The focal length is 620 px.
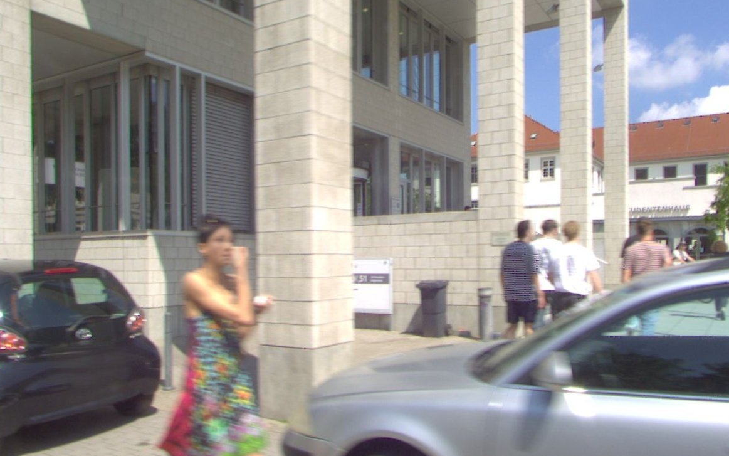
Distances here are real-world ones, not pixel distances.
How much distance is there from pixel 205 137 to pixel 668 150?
6442 cm

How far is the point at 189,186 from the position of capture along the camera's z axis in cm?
1178

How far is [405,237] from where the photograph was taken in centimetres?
1113

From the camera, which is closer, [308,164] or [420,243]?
[308,164]

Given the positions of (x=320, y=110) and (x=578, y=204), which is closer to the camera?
(x=320, y=110)

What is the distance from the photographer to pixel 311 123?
213 inches

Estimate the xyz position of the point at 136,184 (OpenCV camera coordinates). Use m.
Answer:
(-4.77, -0.88, 12.99)

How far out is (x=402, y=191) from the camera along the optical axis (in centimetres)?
1871

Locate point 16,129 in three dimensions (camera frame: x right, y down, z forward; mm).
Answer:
(-4816, -1302, 8624)

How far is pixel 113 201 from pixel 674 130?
7000 centimetres

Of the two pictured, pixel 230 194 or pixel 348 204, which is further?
pixel 230 194

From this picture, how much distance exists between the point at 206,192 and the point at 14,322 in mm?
7064

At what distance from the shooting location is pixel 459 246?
1059cm

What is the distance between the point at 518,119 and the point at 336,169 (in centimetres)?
547

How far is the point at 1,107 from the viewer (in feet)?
27.8

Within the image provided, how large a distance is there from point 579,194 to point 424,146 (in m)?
5.96

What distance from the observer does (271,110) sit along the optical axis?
567 cm

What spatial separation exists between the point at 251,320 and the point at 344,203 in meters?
2.88

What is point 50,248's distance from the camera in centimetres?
1196

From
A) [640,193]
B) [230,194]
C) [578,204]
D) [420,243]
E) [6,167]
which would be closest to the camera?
[6,167]

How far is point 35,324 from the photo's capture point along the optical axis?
4777mm

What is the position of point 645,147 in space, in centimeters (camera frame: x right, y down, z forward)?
(3069, -842, 6742)

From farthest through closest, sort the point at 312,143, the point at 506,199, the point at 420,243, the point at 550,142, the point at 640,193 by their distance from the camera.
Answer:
the point at 550,142 > the point at 640,193 > the point at 420,243 > the point at 506,199 > the point at 312,143
